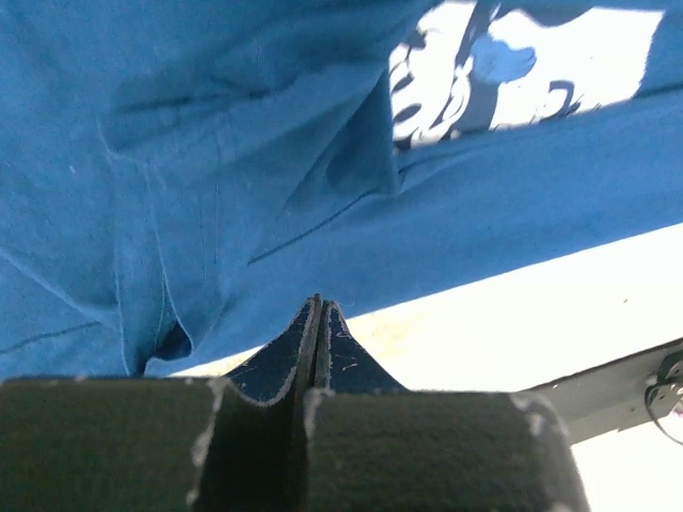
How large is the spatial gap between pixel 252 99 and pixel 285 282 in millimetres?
94

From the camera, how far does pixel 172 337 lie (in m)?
0.192

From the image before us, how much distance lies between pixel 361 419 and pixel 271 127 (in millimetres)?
132

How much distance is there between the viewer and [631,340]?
0.350 meters

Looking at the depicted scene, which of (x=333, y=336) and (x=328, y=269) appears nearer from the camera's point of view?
(x=333, y=336)

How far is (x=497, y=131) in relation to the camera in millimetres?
197

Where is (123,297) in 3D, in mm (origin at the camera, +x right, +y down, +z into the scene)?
(-88, 16, 169)

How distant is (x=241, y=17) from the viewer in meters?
0.139

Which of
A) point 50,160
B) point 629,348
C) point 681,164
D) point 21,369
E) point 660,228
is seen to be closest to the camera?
point 50,160

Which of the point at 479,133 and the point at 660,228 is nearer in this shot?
the point at 479,133

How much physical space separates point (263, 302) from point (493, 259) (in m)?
0.134

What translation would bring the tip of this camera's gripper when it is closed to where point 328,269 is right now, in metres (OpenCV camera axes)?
(0.000, -0.012, 0.064)

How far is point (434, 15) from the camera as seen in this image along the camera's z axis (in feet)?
0.528

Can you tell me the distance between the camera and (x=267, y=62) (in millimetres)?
137

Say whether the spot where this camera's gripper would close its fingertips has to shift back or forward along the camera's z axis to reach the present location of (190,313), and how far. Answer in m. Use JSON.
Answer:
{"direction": "forward", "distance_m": 0.033}

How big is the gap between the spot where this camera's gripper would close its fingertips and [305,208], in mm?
57

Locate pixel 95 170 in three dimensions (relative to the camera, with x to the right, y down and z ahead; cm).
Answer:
(-9.1, -3.3, 15.4)

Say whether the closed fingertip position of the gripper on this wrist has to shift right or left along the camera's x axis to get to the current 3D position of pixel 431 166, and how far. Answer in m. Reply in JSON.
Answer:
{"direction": "right", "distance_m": 0.048}

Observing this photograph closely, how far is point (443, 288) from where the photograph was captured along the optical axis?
24.6cm

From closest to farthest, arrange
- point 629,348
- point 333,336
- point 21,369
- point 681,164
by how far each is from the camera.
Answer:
1. point 333,336
2. point 21,369
3. point 681,164
4. point 629,348

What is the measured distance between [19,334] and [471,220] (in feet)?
0.729

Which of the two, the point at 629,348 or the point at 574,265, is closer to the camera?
the point at 574,265

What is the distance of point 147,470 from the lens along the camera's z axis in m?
0.030

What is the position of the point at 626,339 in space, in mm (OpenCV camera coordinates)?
(241, 68, 347)

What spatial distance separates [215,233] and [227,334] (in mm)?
64

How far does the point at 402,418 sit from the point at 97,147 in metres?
0.160

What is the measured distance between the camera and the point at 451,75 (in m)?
0.176
